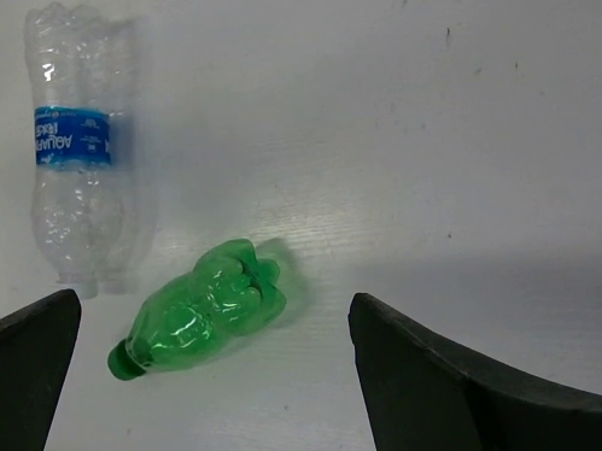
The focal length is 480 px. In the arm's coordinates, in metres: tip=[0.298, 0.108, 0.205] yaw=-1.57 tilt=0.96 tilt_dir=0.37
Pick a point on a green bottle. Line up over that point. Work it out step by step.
Green bottle: pixel (228, 299)
Going straight down, the gripper lands at: (350, 273)
Offset right in the image ≈ -0.062 m
Offset up in the image ≈ -0.015 m
Image right, in the arm's axes = (cos(yaw), sin(yaw)) = (cos(-1.57), sin(-1.57)) = (0.001, -1.000)
Image up, in the arm's axes = (-sin(yaw), cos(yaw)) = (1.000, 0.001)
Move = offset right * image right + offset up * image up = -0.062 * (0.001, -1.000) + (-0.015) * (1.000, 0.001) = (-0.015, 0.062) m
Target = tip + move = (0.298, 0.108) + (-0.015, 0.062) = (0.283, 0.170) m
Length of the move = sqrt((-0.015)^2 + 0.062^2) = 0.064 m
Lined up before the move (within 0.02 m)? 0.064 >= 0.02, so no
